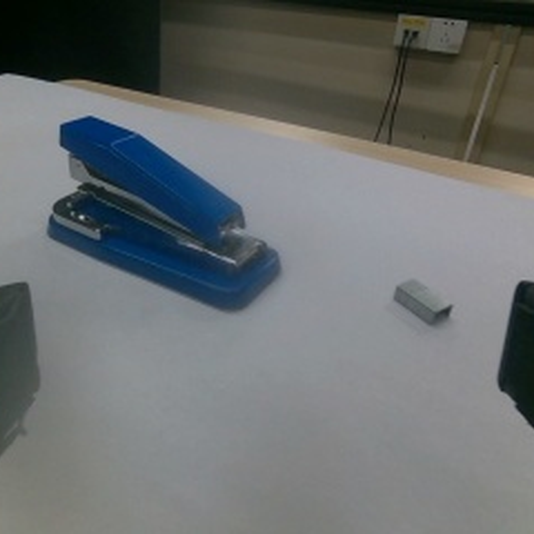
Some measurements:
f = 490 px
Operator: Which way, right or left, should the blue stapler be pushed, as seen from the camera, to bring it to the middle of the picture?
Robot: right
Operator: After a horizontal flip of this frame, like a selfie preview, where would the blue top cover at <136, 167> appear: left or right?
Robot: right
